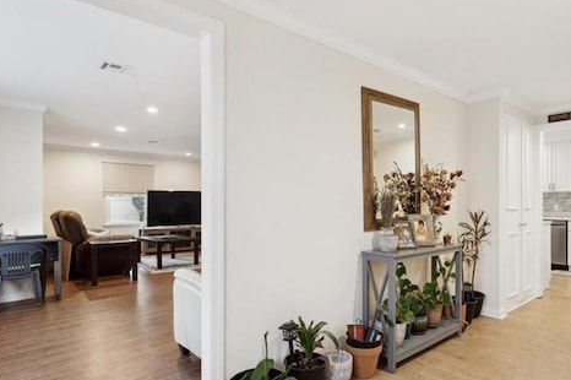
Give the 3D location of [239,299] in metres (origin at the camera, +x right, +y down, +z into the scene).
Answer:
(-0.27, 0.68, 2.22)

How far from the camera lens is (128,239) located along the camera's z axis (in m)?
6.52

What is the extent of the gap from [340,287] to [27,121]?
4829 mm

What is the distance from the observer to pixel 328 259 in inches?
107

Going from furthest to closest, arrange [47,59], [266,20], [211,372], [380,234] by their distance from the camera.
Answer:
1. [47,59]
2. [380,234]
3. [266,20]
4. [211,372]

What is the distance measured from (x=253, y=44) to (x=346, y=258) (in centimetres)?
166

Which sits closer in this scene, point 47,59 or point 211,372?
point 211,372

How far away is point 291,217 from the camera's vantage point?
2.51m

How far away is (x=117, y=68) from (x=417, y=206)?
321 centimetres

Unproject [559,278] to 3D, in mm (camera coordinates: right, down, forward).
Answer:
(4648, 1500, 5583)

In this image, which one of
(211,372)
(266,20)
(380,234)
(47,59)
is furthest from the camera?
(47,59)

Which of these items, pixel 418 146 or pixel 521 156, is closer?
pixel 418 146

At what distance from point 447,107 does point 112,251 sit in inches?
223

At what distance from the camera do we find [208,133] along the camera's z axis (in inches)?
87.0

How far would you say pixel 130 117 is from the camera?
5865mm

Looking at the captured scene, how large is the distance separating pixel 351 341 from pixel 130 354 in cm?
191

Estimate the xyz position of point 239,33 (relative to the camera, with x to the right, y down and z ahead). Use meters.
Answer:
(-0.27, -0.95, 2.35)

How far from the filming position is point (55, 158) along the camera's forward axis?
8.26 m

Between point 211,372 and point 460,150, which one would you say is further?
point 460,150

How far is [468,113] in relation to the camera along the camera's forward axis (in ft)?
13.7

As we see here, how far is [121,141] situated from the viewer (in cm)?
795

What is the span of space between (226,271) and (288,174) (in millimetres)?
778

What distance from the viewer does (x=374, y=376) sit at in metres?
2.51
